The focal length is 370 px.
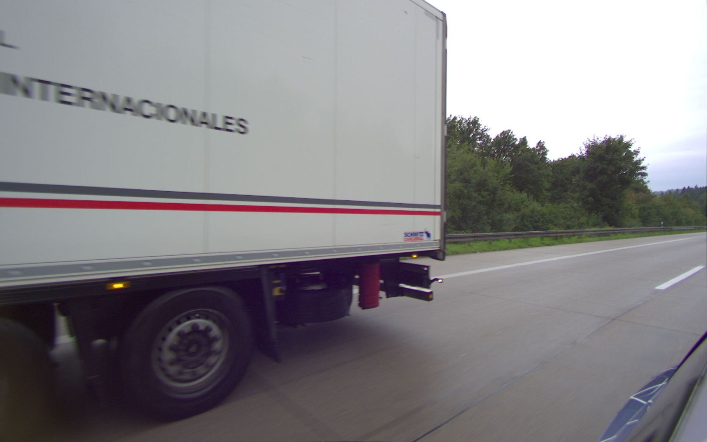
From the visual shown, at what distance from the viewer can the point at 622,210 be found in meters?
38.5

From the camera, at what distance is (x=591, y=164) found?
124 ft

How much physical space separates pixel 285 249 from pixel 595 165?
4375 centimetres

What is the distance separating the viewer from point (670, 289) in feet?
25.1

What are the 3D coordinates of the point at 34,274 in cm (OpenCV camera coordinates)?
(-174, 31, 202)

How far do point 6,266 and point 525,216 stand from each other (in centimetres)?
3210

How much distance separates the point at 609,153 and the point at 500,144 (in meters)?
39.7

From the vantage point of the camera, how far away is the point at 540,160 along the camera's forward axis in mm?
73973

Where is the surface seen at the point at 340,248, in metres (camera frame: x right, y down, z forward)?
(-0.07, 0.28, 3.36)

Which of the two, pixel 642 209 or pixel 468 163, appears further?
pixel 642 209

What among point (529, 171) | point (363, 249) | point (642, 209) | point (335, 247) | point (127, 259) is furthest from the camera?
point (529, 171)

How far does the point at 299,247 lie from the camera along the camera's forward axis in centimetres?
307

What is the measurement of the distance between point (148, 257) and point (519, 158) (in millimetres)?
78030

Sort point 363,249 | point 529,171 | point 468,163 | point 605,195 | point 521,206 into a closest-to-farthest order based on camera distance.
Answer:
point 363,249, point 468,163, point 521,206, point 605,195, point 529,171

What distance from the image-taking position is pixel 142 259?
7.59 feet

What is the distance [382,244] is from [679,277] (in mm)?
9531

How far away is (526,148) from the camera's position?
73334 mm

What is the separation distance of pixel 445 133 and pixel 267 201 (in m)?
2.70

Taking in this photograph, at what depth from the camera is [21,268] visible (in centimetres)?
197

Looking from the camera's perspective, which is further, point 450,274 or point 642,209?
point 642,209

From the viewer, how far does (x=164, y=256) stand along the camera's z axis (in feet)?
8.07

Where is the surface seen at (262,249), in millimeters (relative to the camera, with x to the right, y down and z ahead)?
(-684, 253, 2903)

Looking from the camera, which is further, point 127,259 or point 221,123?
point 221,123
